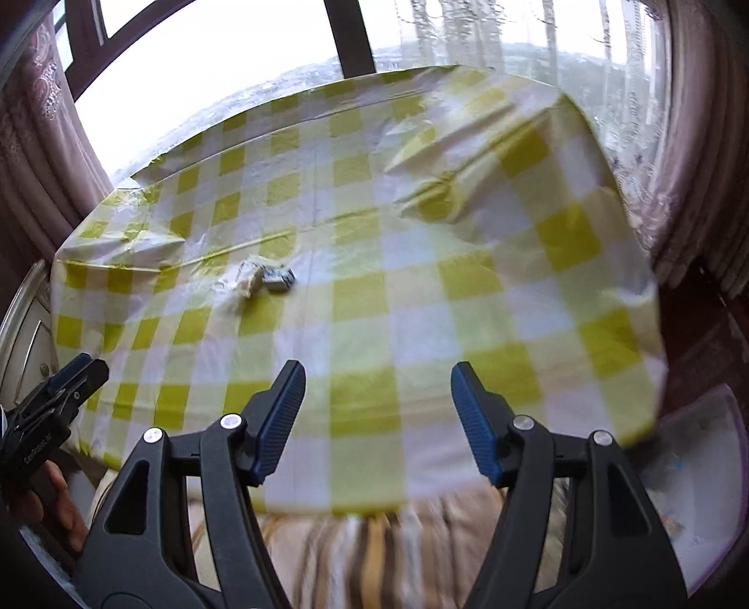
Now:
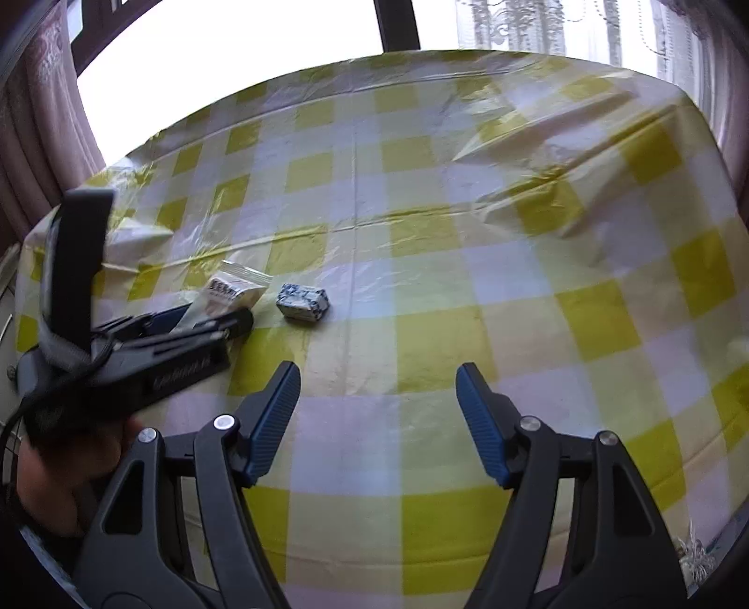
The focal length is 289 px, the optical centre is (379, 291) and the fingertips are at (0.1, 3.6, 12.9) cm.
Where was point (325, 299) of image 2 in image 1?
[292, 275]
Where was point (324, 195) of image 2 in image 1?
[294, 206]
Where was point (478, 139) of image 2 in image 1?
[401, 154]
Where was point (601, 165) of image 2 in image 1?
[480, 167]
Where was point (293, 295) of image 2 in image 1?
[272, 275]
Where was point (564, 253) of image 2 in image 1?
[450, 233]
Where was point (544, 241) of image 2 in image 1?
[437, 226]
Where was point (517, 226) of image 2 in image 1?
[420, 217]
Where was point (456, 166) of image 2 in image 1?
[384, 177]
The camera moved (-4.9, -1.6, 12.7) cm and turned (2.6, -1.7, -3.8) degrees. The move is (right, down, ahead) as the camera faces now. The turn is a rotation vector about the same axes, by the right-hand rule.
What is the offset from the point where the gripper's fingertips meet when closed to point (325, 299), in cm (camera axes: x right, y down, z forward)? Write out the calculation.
Same point in image 1: (292, 275)
Lens distortion: too large to triangulate
Depth ≈ 19.8 cm
Right of the camera = (x - centre x) * depth / focal length = (325 - 379) * 19.8 / 289 = -3.7 cm
Down from the camera = (y - centre y) * depth / focal length = (299 - 291) * 19.8 / 289 = 0.5 cm
Offset = (right, down, depth) - fingertips = (-3.7, 0.5, 19.8) - (0.1, 3.6, 12.9) = (-3.8, -3.1, 6.9) cm
Between the fingers? no
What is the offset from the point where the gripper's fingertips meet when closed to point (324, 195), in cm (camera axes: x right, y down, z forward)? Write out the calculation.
Same point in image 1: (294, 206)
Lens distortion: too large to triangulate
Depth ≈ 28.0 cm
Right of the camera ≈ -5.6 cm
Down from the camera ≈ -9.8 cm
Offset = (right, down, depth) - fingertips = (-5.6, -9.8, 28.0) - (0.1, 3.6, 12.9) = (-5.7, -13.4, 15.1) cm
Between the fingers? no
